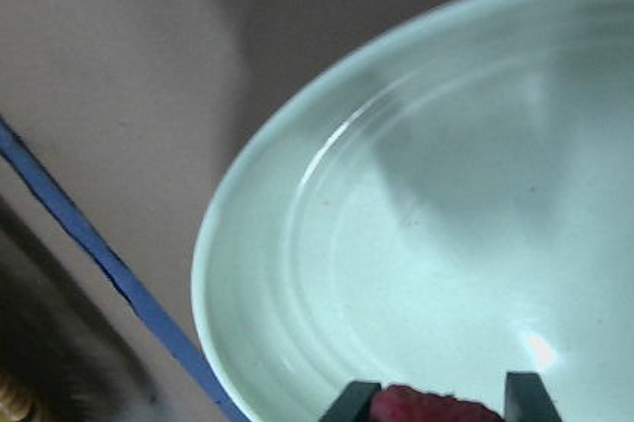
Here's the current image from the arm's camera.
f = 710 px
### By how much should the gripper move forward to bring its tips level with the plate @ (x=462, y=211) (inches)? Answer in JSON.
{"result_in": 0.6}

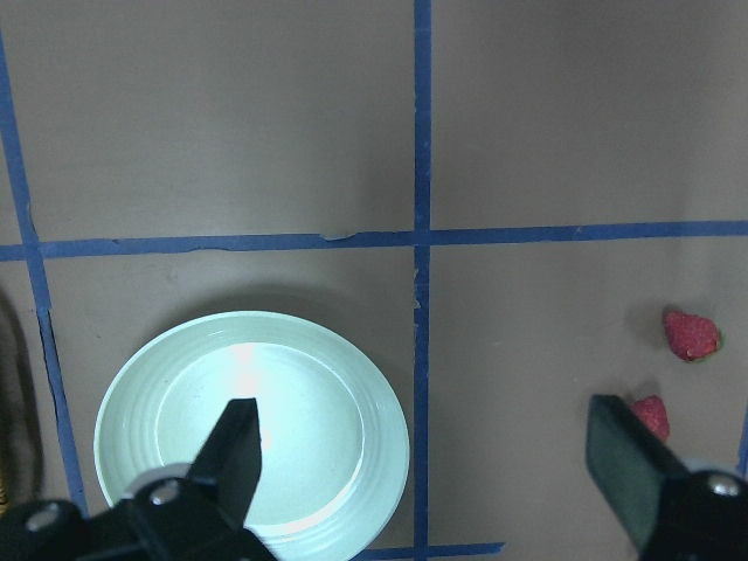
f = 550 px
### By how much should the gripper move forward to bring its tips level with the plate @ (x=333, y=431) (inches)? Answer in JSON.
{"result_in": 7.4}

